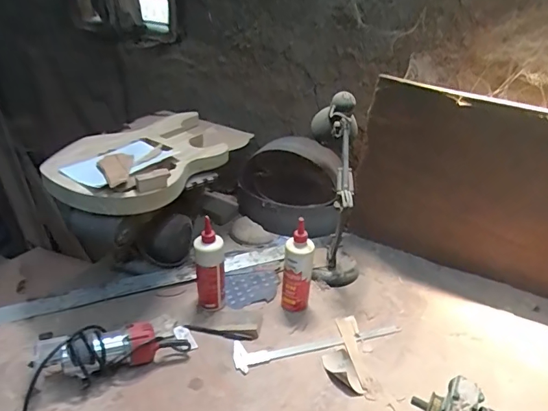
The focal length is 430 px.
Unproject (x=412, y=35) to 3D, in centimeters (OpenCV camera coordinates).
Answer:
(35.3, -43.3, 109.3)

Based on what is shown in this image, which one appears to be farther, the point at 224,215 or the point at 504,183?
the point at 224,215

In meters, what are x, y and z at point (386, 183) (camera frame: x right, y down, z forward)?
(0.305, -0.059, 1.165)

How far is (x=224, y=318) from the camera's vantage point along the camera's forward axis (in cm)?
97.9

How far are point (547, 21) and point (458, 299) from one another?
2.206 ft

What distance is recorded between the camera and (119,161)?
0.879 meters

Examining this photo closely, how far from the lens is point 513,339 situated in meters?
0.961

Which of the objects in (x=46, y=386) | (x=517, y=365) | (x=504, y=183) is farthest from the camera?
(x=504, y=183)

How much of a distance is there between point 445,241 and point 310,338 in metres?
0.477

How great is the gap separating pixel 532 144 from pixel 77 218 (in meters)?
0.977

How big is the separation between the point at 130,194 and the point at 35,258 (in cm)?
104.3

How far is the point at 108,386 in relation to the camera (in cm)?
81.6

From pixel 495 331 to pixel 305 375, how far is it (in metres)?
0.458

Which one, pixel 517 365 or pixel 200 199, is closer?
pixel 517 365

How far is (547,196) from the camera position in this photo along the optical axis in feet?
3.213

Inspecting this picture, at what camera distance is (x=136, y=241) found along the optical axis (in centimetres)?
105.4

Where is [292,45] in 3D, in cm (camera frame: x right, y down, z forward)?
(5.1, -45.3, 120.6)

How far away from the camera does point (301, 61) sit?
126.5cm

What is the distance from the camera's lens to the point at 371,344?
0.949 meters

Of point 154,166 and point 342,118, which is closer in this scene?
point 154,166

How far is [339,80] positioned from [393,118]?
0.695ft

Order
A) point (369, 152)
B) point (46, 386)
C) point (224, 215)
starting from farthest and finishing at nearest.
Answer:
point (224, 215) > point (369, 152) > point (46, 386)

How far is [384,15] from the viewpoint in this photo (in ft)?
3.593
